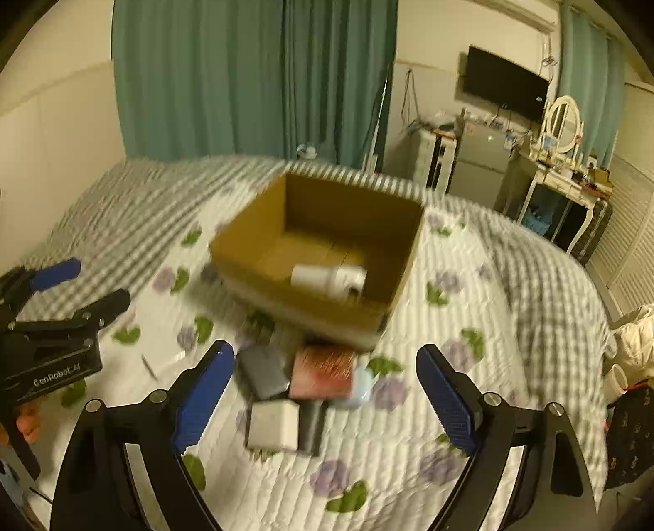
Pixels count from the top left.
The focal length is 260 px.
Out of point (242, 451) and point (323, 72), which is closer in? Point (242, 451) is closer to the camera.
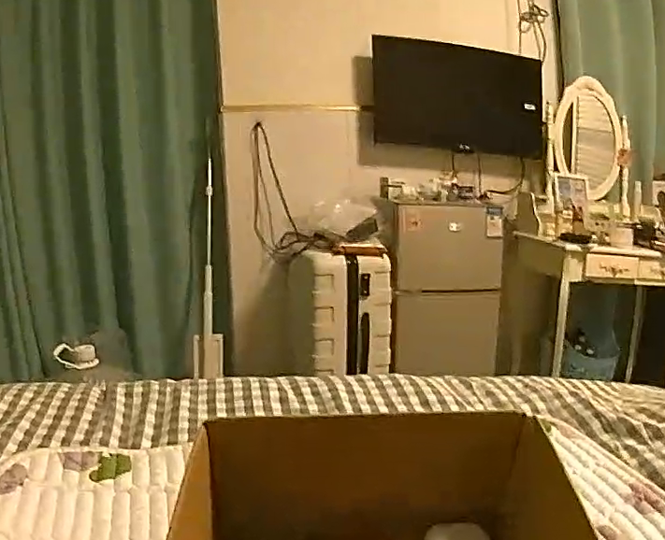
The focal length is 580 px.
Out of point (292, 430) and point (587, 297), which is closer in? Point (292, 430) is closer to the camera.
